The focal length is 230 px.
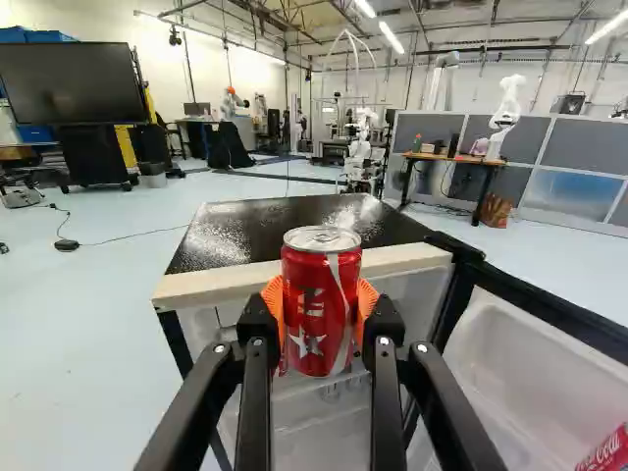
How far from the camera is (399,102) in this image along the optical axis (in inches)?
274.02

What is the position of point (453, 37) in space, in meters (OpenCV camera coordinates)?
(3.663, -5.844, 6.399)

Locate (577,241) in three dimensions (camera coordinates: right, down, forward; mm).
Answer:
(2724, -50, 2446)

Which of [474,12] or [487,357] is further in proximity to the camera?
[474,12]

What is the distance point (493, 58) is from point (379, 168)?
20.871 feet

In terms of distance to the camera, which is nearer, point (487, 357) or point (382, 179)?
point (487, 357)

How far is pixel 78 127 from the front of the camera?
9.686ft

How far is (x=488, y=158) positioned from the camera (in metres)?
2.556

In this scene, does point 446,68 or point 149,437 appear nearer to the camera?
point 149,437

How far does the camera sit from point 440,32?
21.211 feet

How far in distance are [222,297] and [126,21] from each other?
724.9cm

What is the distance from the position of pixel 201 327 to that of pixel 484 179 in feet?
11.899

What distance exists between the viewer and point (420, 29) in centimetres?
646.7

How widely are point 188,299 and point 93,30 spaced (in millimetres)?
6990

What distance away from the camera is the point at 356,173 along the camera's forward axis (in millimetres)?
3009

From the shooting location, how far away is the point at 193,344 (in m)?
0.340

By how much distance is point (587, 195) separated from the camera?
8.521ft
